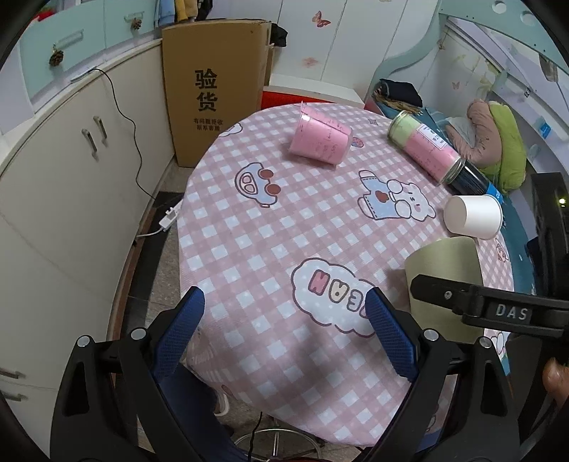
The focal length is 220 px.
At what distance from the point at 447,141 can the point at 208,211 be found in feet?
5.521

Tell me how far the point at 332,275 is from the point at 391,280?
65mm

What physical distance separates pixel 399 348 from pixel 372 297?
37 millimetres

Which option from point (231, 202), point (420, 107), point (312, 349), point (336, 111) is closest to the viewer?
point (312, 349)

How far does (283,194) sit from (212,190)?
7.8 centimetres

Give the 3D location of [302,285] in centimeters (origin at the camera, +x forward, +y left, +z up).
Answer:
(18.4, -1.6, -4.7)

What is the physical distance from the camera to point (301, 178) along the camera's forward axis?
10.05 inches

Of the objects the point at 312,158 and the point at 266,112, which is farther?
the point at 266,112

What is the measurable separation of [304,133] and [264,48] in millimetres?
860

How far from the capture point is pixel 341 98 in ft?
3.879

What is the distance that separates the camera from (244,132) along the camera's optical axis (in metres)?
0.293

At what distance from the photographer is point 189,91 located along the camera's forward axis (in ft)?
2.569

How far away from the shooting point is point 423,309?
0.480ft

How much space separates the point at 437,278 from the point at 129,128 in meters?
0.966

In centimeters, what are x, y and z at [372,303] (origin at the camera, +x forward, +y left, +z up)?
(10.4, -4.6, -3.8)

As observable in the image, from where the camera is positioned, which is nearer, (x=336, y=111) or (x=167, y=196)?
(x=336, y=111)

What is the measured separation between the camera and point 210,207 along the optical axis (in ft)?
0.699

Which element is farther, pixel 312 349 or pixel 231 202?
pixel 231 202

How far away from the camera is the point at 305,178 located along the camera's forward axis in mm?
256

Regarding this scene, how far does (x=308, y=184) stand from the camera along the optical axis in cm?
25.2

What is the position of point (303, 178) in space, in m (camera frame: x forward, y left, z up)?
(0.255, -0.023, 0.062)

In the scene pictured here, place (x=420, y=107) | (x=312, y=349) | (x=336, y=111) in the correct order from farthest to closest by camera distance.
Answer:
(x=420, y=107) > (x=336, y=111) > (x=312, y=349)

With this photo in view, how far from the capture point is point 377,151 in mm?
324
